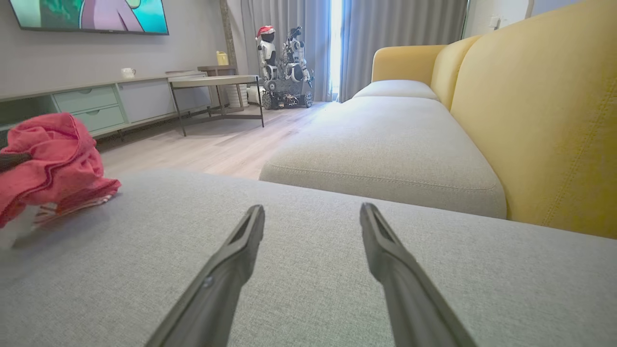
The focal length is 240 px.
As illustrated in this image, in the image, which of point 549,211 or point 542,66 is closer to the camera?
point 549,211

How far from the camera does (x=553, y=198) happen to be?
381 millimetres

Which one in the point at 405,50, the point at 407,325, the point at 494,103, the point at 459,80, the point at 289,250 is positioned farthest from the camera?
the point at 405,50

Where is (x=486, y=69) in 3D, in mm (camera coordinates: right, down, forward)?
(590, -410, 763)

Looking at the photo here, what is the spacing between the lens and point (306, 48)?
336.5 cm

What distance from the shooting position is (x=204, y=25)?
2898 mm

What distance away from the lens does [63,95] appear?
1510 mm

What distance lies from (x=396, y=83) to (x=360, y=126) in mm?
1622

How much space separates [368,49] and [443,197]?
3349mm

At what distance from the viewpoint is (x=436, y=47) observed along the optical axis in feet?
7.264

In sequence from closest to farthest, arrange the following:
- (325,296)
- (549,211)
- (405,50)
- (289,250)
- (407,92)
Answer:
(325,296), (289,250), (549,211), (407,92), (405,50)

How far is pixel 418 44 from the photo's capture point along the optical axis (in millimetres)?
2936

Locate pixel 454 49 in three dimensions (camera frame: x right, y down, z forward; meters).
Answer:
(0.903, -0.889, 1.433)

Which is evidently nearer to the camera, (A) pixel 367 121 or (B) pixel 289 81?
(A) pixel 367 121

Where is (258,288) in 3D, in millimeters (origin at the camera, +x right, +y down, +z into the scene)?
(-43, 82, 203)

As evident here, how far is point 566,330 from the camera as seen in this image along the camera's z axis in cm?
15.6

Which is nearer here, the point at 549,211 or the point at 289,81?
the point at 549,211

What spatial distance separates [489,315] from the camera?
0.171 m

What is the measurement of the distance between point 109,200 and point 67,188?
10.2cm

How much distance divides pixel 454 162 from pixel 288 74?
314.3 cm

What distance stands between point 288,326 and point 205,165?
1.490 metres

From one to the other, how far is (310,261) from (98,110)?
2.287 metres

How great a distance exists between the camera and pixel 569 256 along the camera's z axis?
0.227m
